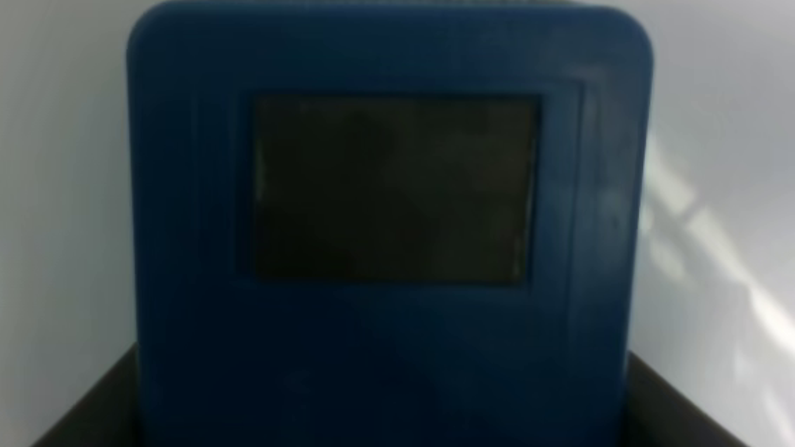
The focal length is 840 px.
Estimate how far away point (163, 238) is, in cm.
9.2
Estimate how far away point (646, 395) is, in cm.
9.9
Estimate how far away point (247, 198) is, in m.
0.09
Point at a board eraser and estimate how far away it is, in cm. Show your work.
Position in the image: (389, 263)
Opposite edges: (136, 262), (632, 262)
Apparent size = 632 − 136 = 496 px
True size ≈ 5.4 cm
Distance = focal length × true size / apparent size = 840 × 5.4 / 496 = 9.1 cm
